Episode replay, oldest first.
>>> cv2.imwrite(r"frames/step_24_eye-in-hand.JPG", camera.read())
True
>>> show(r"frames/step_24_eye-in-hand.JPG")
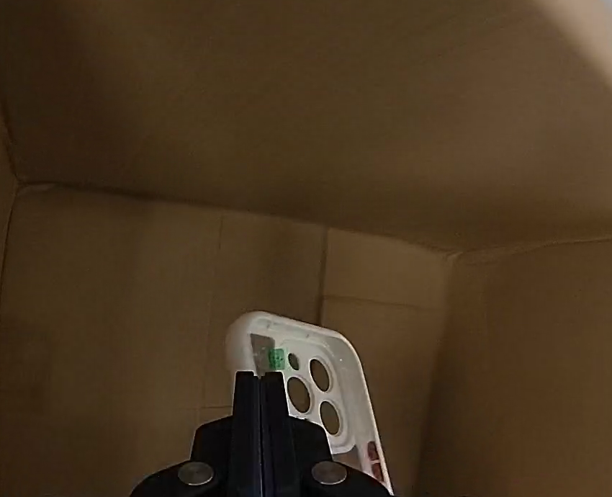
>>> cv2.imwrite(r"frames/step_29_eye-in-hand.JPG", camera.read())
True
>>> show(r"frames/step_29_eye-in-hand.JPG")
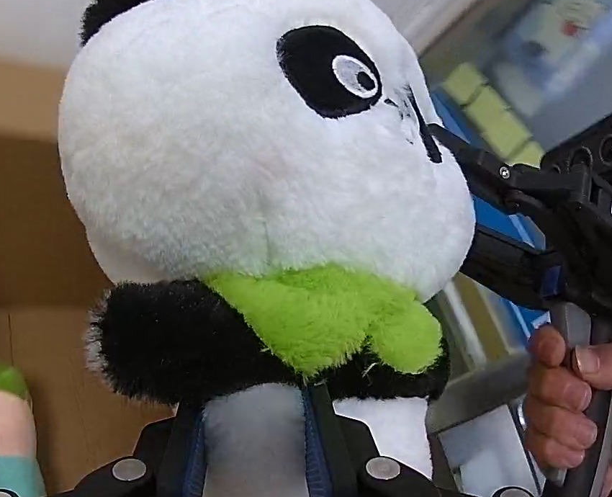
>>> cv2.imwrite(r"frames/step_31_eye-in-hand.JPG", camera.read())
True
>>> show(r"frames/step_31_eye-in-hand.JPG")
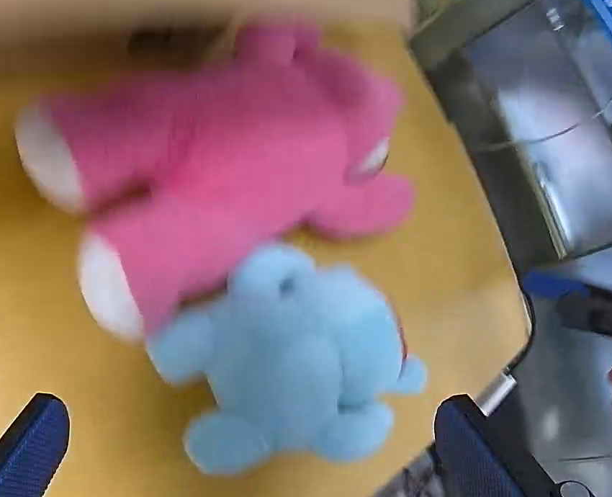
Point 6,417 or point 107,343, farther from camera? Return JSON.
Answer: {"value": "point 107,343"}
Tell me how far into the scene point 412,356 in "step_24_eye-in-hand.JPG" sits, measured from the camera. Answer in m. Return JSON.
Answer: {"value_m": 0.483}
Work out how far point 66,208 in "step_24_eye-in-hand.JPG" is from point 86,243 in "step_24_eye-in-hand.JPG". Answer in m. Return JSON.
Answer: {"value_m": 0.032}
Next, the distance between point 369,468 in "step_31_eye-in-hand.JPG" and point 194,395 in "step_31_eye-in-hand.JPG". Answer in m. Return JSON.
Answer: {"value_m": 0.195}
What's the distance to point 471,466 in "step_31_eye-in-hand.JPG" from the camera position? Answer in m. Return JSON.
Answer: {"value_m": 0.091}
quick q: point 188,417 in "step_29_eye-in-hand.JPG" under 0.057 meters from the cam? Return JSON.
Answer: {"value": false}
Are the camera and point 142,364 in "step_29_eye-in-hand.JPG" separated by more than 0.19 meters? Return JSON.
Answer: {"value": false}
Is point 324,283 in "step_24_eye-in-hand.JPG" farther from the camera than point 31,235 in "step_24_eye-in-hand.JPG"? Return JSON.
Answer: {"value": true}
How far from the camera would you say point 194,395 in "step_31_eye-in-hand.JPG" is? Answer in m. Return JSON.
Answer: {"value_m": 0.331}
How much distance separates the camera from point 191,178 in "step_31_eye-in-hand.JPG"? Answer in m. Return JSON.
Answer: {"value_m": 0.280}
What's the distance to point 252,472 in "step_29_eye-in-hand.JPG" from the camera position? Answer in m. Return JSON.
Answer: {"value_m": 0.098}
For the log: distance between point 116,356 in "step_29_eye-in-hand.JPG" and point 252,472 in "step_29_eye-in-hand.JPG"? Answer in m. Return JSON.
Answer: {"value_m": 0.043}
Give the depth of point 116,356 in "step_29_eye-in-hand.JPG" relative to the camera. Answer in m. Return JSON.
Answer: {"value_m": 0.092}
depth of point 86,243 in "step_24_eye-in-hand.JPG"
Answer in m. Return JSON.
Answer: {"value_m": 0.314}
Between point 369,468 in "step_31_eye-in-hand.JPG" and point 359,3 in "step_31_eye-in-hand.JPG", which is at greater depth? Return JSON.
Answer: {"value": "point 369,468 in \"step_31_eye-in-hand.JPG\""}
